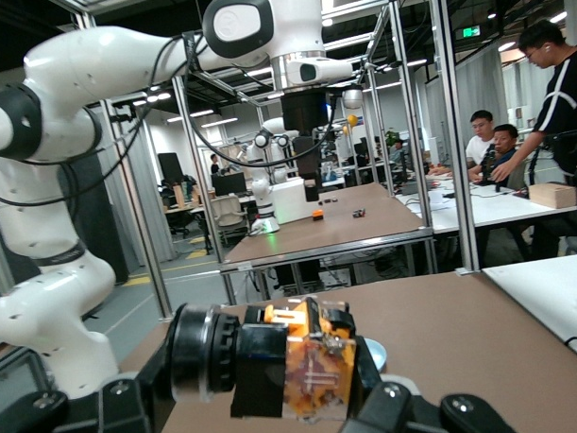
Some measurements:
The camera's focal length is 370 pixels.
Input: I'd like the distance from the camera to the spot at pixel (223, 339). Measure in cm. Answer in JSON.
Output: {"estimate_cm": 12.9}
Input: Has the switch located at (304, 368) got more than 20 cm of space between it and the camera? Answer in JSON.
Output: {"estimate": false}
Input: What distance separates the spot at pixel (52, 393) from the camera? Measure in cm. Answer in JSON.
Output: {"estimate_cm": 11.6}
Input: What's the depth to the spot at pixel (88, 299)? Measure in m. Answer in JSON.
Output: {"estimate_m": 0.737}
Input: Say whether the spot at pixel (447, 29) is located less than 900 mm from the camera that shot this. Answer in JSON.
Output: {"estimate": false}
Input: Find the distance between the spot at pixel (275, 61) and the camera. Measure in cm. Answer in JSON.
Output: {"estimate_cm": 54.7}
